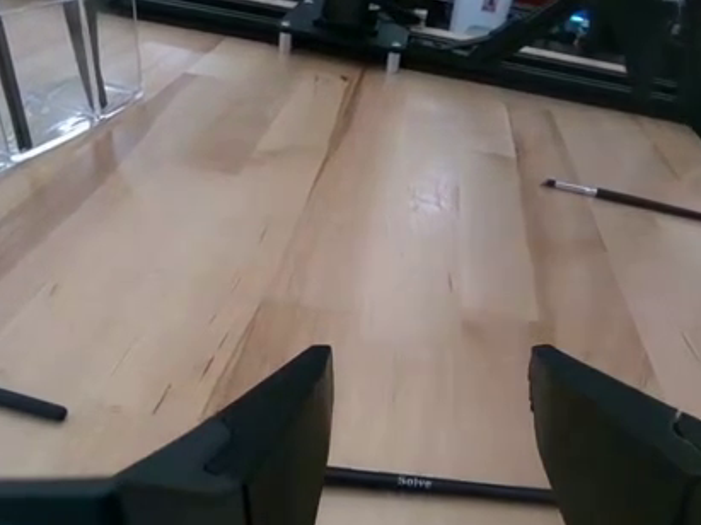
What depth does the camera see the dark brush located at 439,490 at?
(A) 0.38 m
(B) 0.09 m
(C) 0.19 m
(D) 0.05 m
(C)
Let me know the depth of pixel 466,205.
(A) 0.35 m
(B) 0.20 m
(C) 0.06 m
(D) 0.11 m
(A)
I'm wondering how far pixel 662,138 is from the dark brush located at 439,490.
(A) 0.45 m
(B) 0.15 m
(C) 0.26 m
(A)
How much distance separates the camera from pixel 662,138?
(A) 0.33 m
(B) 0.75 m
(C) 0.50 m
(C)
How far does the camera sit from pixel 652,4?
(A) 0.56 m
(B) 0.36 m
(B)
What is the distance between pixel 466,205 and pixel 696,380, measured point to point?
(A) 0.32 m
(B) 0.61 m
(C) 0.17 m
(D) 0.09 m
(C)
